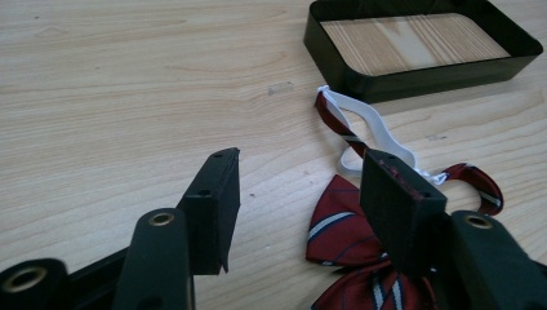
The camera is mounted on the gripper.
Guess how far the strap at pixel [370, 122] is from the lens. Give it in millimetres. The camera is 209 millimetres from the strap at pixel [370, 122].
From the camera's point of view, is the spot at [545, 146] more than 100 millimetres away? Yes
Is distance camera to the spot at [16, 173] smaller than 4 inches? No
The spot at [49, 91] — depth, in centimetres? Estimated at 18.9 centimetres.
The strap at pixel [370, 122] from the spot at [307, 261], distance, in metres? My estimate is 0.114 metres.
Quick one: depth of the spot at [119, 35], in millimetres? Its depth is about 227 millimetres.
